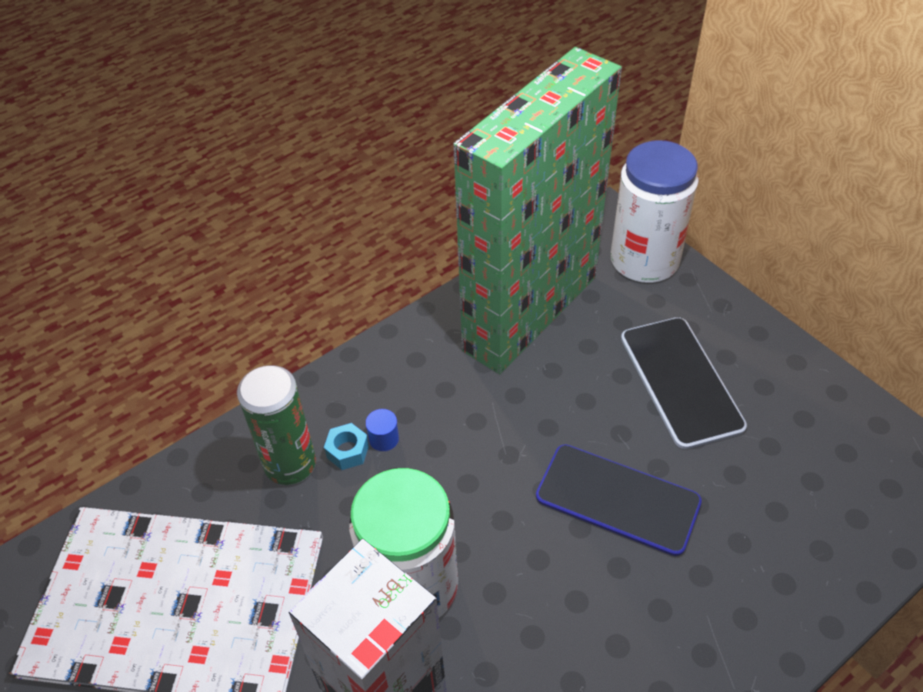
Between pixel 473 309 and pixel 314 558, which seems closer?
pixel 314 558

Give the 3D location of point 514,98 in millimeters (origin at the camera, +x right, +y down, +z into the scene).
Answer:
(48, -225, 854)

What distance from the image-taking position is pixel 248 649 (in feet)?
2.70

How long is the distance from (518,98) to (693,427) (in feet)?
1.23

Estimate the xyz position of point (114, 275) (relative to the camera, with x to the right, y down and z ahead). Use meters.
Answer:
(-0.805, -0.163, 2.178)

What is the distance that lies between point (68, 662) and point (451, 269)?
1.45 meters

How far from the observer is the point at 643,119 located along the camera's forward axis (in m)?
2.49

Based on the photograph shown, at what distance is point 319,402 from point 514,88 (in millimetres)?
1787

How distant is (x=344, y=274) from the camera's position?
2.16 metres

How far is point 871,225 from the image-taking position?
3.555 feet

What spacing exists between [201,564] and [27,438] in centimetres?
120.3

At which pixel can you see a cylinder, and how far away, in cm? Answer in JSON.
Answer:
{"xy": [382, 430], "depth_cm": 94.1}

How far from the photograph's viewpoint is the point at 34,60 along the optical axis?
2.73 m

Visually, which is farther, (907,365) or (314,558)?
(907,365)

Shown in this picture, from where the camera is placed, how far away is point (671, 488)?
36.10 inches

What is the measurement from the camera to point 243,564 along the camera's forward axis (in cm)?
87.4

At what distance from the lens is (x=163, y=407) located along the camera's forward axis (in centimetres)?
193.7

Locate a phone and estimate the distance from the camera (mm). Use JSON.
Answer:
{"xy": [683, 383], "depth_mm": 997}
